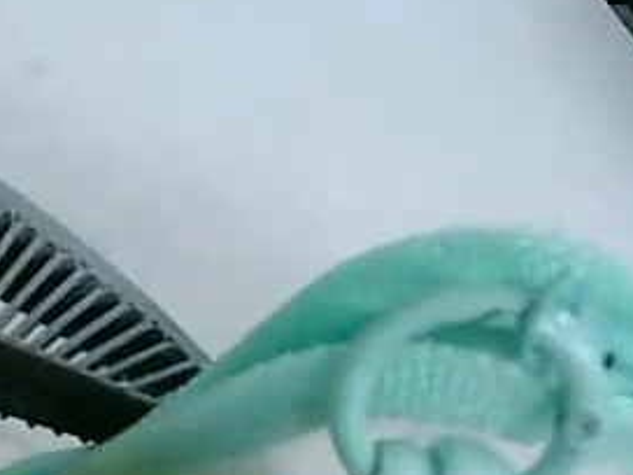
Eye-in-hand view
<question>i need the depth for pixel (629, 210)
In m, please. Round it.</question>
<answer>0.45 m</answer>
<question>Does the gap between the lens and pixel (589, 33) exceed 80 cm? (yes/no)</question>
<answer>no</answer>
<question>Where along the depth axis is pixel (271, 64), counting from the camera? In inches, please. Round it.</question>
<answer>16 in</answer>
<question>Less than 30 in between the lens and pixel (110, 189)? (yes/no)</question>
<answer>yes</answer>
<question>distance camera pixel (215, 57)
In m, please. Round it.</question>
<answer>0.40 m</answer>
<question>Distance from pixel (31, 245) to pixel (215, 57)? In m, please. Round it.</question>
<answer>0.25 m</answer>
